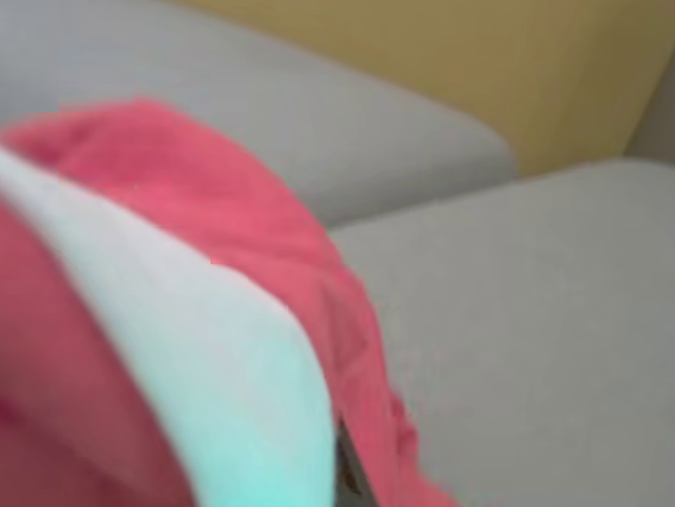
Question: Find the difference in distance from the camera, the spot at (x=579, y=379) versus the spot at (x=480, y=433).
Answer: 5.6 cm.

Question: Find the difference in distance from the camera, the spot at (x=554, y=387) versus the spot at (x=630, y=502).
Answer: 5.4 cm.

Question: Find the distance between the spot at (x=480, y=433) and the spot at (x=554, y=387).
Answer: 6.7 cm.

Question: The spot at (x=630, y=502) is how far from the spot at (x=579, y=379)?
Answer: 7.7 cm.

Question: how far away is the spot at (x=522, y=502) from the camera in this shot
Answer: 24.5 cm.

